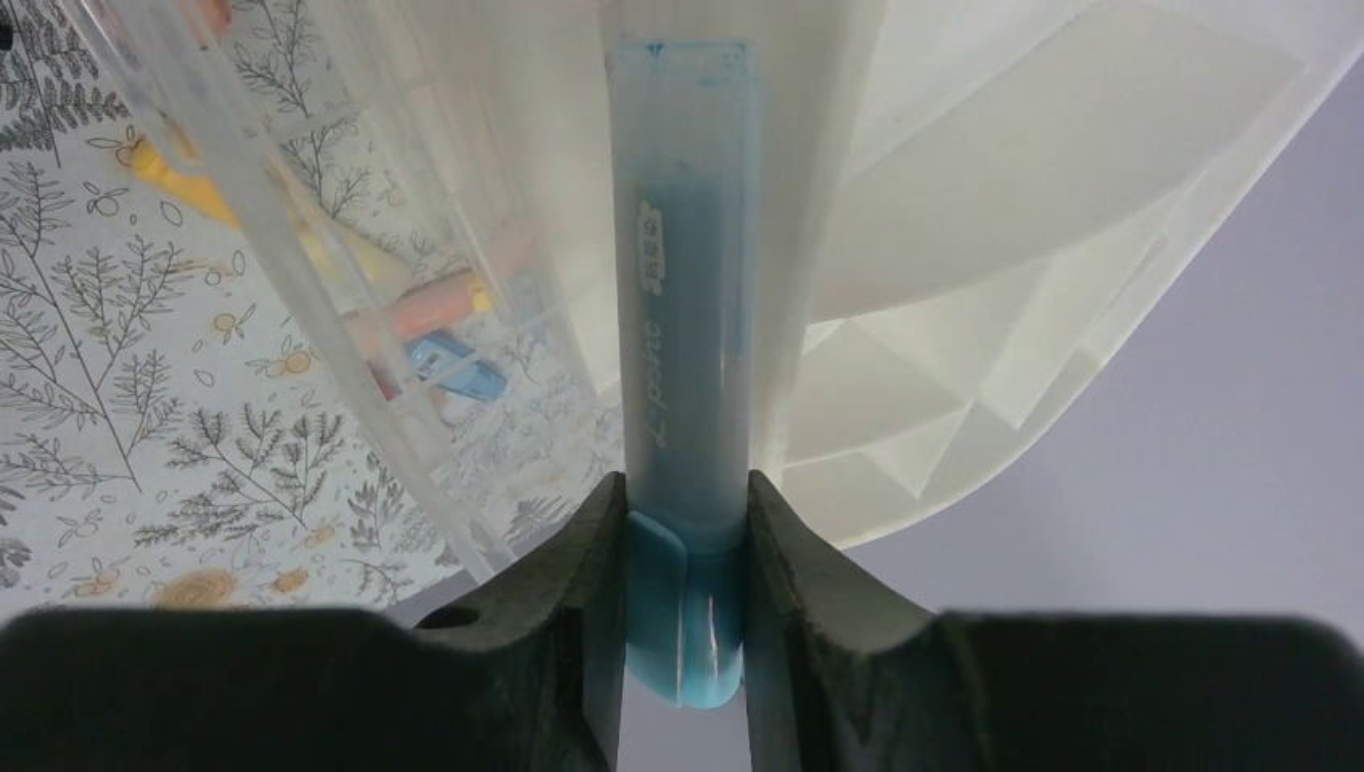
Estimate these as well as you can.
Should a gripper that must stay clear of the yellow highlighter at <385, 269> avoid moving left from the pale blue highlighter at <684, 81>, as seen by the camera?
[1] yes [2] no
[1]
Suppose someone exchanges the positions of the yellow highlighter at <385, 269> and the pale blue highlighter at <684, 81>; where would the yellow highlighter at <385, 269> sit relative to the pale blue highlighter at <684, 81> in the photo, left or right?
[1] right [2] left
[1]
If a grayscale depth render shows close things white and distant things black, which would be whiter, the yellow highlighter at <385, 269> or the pale blue highlighter at <684, 81>?
[1] the pale blue highlighter [2] the yellow highlighter
[1]
